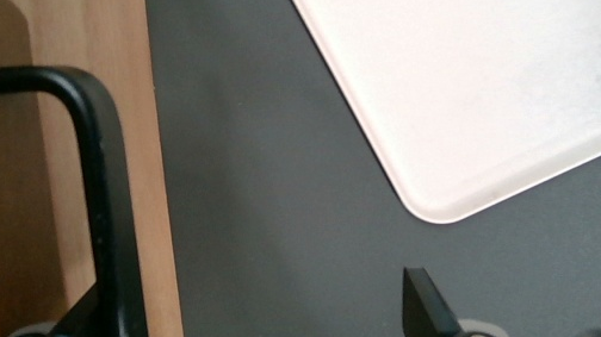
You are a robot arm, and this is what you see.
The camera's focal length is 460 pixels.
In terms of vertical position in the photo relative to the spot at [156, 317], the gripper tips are further up.
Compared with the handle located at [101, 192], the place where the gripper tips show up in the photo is lower.
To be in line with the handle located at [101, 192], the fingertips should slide 4 cm left.
